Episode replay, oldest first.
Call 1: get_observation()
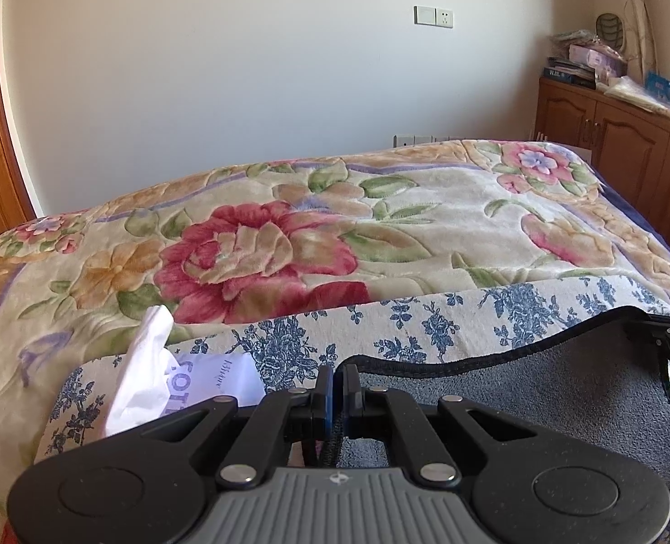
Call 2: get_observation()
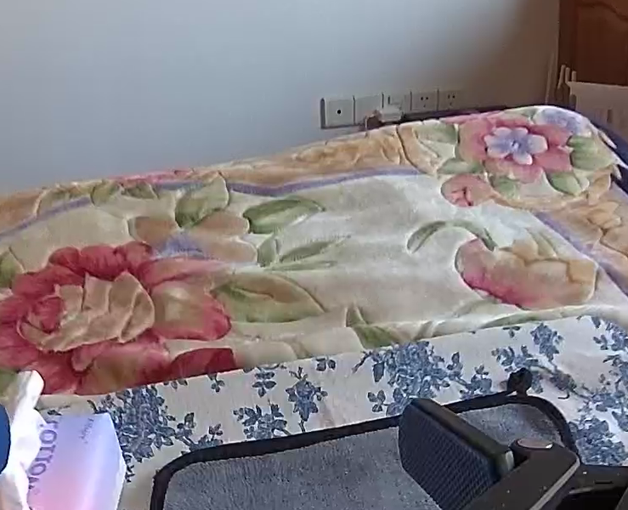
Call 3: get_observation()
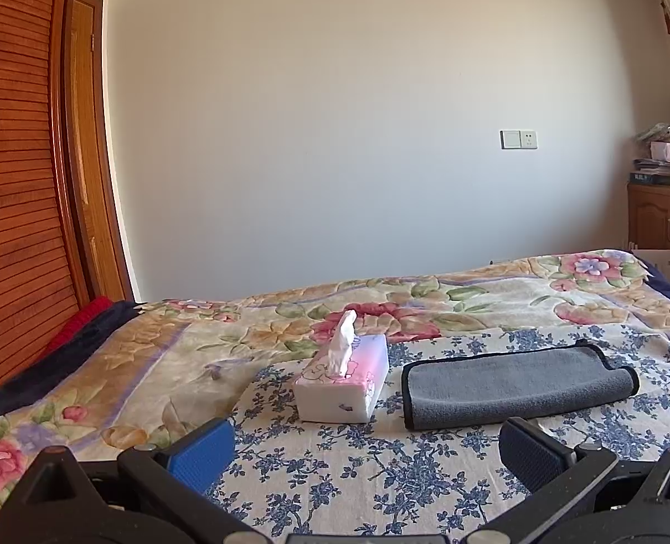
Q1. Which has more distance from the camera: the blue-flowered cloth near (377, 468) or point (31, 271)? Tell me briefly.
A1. Point (31, 271) is more distant.

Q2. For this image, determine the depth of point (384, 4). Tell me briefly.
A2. Roughly 61.8 in.

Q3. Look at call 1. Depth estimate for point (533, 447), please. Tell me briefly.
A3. Point (533, 447) sits about 2.4 in away.

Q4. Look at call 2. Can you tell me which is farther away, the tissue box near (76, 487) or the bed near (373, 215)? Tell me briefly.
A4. The bed is deeper.

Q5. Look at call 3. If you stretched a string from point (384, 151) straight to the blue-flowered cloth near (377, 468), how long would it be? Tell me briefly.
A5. Around 60.6 in.

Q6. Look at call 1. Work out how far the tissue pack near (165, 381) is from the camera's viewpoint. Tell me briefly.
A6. Depth: 6.3 in.

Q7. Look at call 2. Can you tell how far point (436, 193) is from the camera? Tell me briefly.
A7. About 32.0 in.

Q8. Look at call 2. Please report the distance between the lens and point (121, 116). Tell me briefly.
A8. Roughly 59.8 in from the viewpoint.

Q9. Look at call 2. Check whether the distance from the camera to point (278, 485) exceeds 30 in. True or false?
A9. False.

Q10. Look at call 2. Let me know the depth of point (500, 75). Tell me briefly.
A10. Looks like 68.4 in.

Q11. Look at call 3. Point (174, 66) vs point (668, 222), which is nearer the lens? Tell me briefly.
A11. Looks like point (668, 222).

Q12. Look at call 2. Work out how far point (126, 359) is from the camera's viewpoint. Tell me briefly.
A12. It's 21.8 in away.

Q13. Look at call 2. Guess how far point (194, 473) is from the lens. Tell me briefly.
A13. About 16.1 in.

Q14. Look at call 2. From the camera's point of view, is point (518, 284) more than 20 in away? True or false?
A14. True.

